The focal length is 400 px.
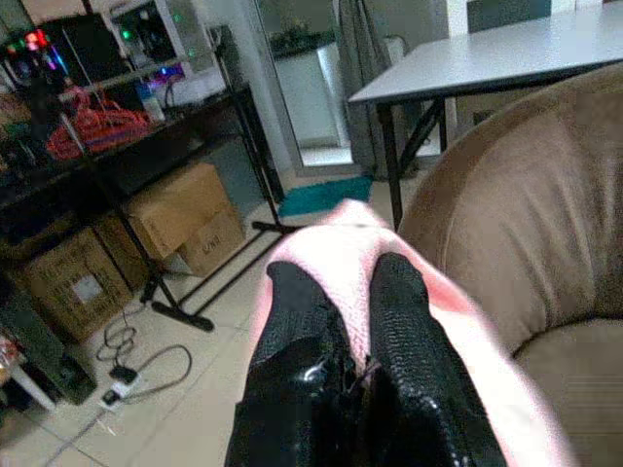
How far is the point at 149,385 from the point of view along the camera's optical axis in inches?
49.26

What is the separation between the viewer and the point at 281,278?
76 mm

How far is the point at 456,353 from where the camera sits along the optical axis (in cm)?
6.5

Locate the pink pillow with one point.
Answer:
(477, 370)

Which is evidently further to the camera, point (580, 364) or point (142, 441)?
point (142, 441)

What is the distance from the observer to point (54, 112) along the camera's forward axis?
1139 mm

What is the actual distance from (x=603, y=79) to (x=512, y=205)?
0.245 metres

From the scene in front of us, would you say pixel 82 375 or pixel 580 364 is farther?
pixel 82 375

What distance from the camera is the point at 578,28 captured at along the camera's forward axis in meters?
0.907

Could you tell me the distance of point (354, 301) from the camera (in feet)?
0.230

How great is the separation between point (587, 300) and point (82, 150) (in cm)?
129.3

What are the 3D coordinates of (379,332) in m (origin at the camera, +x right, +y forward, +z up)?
(0.011, 0.066, -0.017)

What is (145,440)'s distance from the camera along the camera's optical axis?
109.1 cm

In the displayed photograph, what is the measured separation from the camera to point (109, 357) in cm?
141.7

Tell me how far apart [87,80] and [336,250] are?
1.445m

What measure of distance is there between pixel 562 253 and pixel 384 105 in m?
0.505

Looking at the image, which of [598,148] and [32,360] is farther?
[32,360]

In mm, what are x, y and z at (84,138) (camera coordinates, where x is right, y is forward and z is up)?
(-698, 1208, 278)
